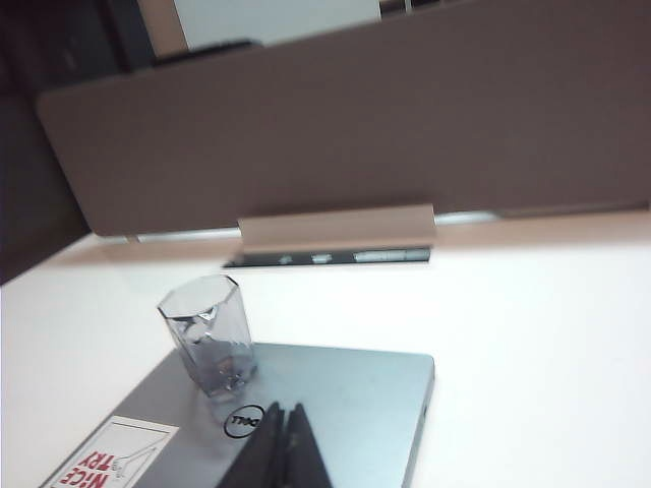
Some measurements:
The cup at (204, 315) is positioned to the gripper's left.
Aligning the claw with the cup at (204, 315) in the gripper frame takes 0.115 metres to the left and 0.203 metres down.
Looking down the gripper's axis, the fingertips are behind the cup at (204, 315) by 0.269 metres.
